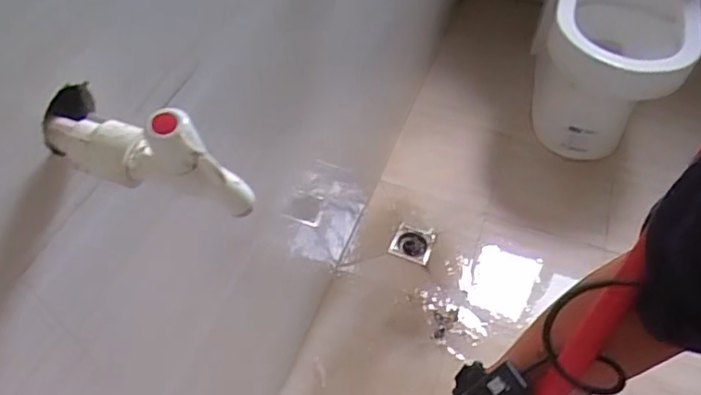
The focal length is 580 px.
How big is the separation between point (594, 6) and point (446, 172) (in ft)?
1.780

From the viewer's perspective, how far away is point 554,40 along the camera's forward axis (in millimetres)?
1346

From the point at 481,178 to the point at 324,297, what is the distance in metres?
0.567

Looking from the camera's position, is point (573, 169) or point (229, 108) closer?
point (229, 108)

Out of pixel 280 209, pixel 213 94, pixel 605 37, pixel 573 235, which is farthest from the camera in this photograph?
pixel 280 209

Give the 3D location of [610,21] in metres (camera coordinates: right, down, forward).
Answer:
(0.609, -0.411, 1.348)

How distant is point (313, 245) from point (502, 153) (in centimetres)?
61.1

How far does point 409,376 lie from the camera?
1201 mm

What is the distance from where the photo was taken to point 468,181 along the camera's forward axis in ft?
5.179

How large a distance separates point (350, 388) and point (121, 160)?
950 millimetres

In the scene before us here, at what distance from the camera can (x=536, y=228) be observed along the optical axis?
149.6 centimetres

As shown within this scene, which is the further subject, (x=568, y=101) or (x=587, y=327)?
(x=568, y=101)

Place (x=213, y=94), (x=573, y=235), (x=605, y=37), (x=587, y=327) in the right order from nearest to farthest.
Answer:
(x=587, y=327), (x=213, y=94), (x=605, y=37), (x=573, y=235)

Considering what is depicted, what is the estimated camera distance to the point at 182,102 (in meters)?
1.151

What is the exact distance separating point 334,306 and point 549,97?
2.367 feet

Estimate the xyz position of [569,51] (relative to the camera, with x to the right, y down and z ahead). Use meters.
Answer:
(0.509, -0.339, 1.337)

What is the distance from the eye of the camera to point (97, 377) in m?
0.489

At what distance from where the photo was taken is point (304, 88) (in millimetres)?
1161

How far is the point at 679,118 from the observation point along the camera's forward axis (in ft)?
4.806

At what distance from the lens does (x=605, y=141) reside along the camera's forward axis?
59.06 inches

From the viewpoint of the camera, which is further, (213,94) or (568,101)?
(568,101)

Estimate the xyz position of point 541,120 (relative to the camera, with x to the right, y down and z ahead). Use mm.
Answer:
(476, -192, 1430)

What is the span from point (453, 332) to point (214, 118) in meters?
0.697
